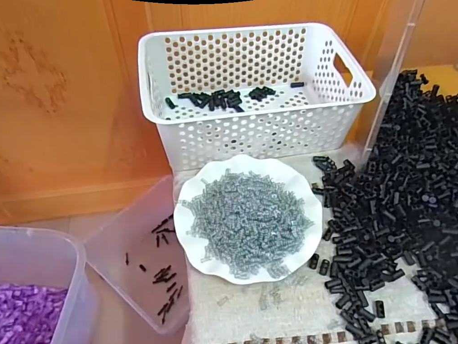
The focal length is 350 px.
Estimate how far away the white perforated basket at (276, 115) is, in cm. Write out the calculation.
Opposite edges: (143, 114), (371, 81)
Physical size ≈ 36.0 cm
Apparent size = √((371 - 143)² + (114 - 81)²) = 230 px
Distance from the camera = focal length × physical size / apparent size = 350 × 36.0 / 230 = 54.8 cm
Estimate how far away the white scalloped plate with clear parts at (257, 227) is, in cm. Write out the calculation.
Opposite edges: (173, 219), (322, 219)
Physical size ≈ 18.8 cm
Apparent size = 322 - 173 = 149 px
Distance from the camera = focal length × physical size / apparent size = 350 × 18.8 / 149 = 44.2 cm
